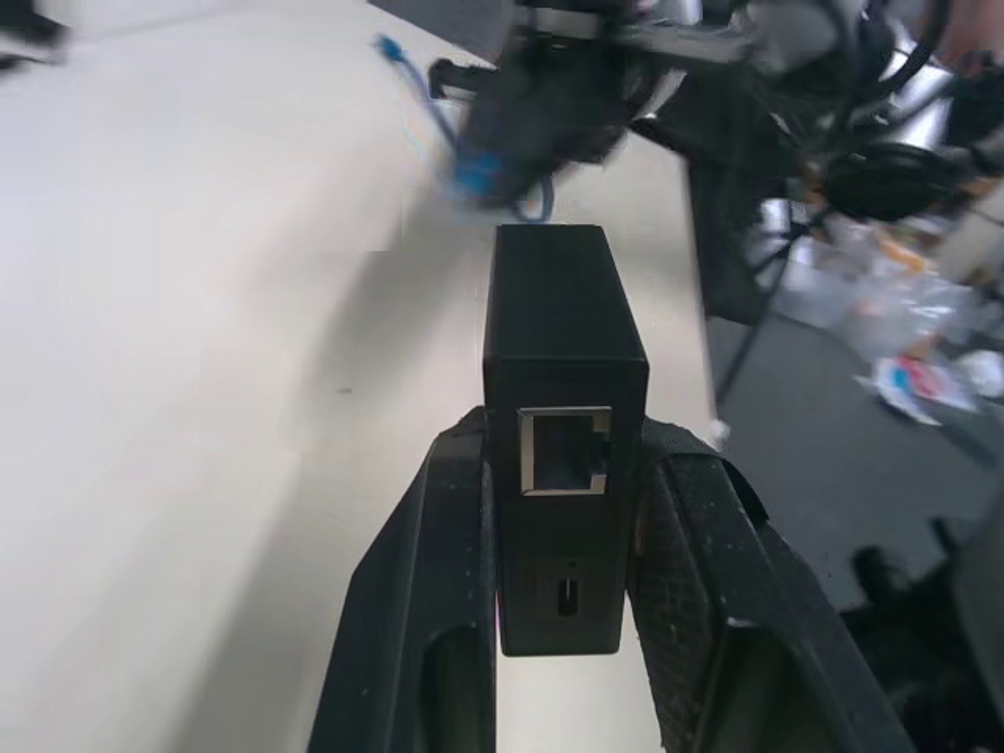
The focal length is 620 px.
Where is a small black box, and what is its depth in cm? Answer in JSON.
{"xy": [567, 367], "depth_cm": 7.3}
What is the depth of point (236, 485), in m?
0.182
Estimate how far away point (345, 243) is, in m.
0.285
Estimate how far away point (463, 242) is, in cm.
32.7
